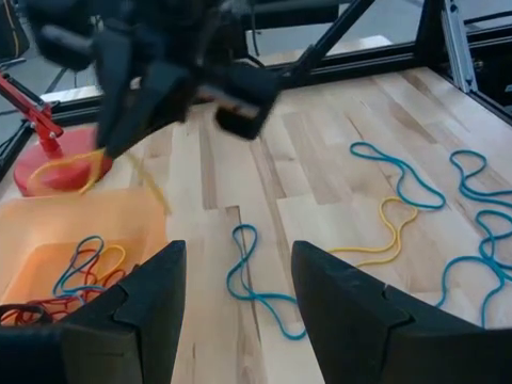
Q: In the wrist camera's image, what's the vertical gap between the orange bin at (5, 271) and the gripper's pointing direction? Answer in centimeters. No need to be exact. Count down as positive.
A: 16
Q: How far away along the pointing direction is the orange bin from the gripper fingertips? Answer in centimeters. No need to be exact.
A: 24
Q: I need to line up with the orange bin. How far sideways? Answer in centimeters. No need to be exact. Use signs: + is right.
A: -24
